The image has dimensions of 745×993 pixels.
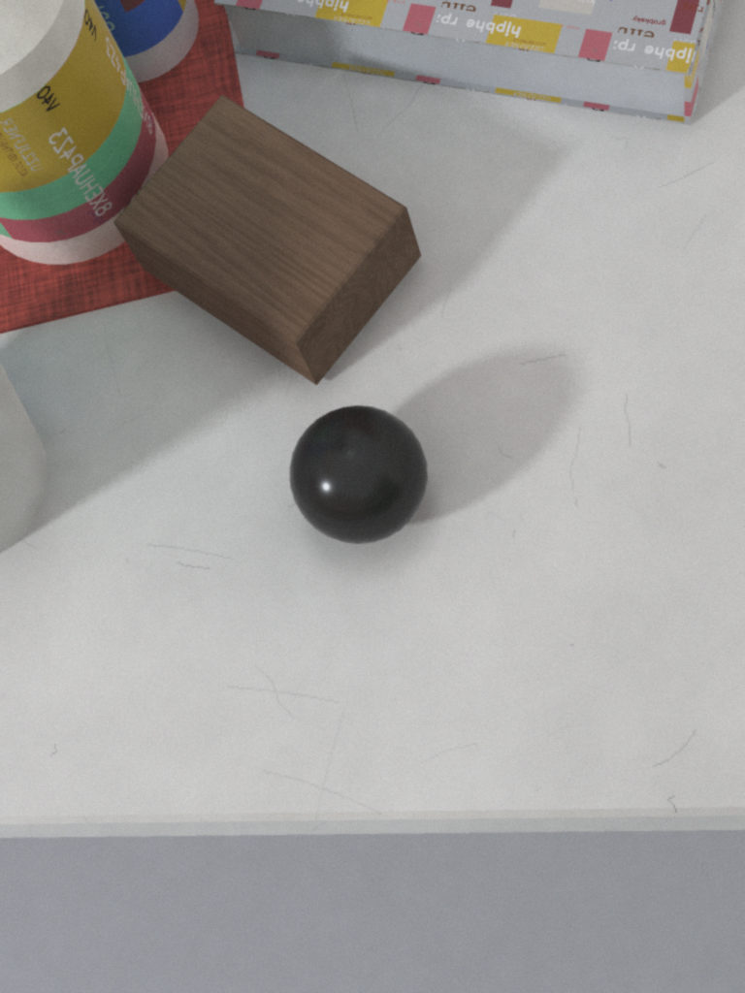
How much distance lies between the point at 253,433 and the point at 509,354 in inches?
3.22

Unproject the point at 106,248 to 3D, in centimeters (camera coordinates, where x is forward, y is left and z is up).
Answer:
(55.7, 8.6, 8.0)

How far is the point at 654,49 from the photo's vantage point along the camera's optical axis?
0.519m

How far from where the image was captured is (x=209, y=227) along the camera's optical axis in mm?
518

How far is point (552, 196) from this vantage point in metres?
0.540

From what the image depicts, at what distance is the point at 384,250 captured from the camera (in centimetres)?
51.4

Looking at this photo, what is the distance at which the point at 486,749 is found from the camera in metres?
0.484

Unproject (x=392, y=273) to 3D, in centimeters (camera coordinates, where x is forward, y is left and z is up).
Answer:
(52.8, -0.6, 6.8)

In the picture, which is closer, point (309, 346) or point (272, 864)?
point (309, 346)

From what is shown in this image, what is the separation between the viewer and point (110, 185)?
53.3 cm

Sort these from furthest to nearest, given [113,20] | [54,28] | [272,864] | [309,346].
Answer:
[272,864] > [113,20] > [309,346] > [54,28]

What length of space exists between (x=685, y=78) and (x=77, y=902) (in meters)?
0.843

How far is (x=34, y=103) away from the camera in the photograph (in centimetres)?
48.3

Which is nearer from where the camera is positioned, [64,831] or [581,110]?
[64,831]

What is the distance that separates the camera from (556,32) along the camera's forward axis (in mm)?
527

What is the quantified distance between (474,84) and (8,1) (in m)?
0.162

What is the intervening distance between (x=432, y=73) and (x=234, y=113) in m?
0.071
